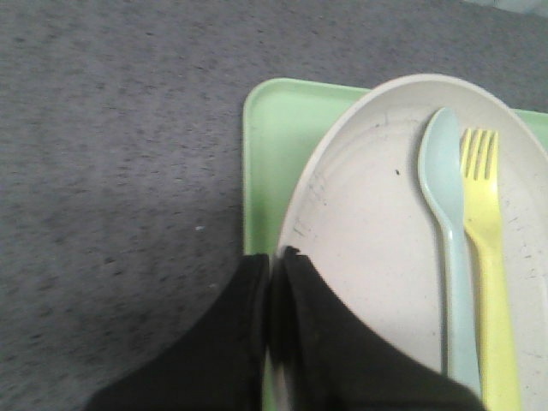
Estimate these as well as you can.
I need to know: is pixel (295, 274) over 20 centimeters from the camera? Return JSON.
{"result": false}
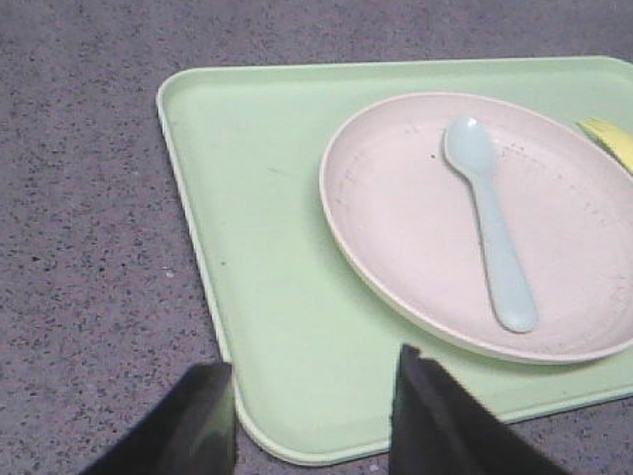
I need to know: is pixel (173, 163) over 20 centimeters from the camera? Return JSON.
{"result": true}
